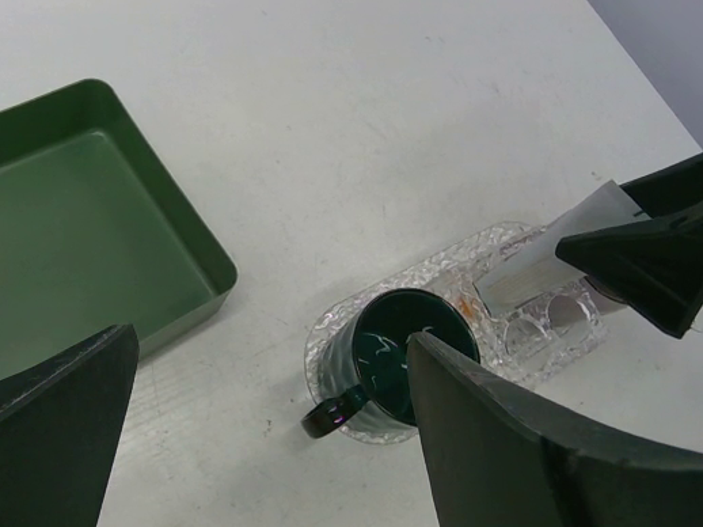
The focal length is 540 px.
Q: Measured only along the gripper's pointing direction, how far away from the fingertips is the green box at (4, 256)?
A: 163 mm
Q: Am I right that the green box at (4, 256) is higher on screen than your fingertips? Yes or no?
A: Yes
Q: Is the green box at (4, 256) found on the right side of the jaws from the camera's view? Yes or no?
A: No
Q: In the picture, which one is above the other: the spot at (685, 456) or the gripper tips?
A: The gripper tips
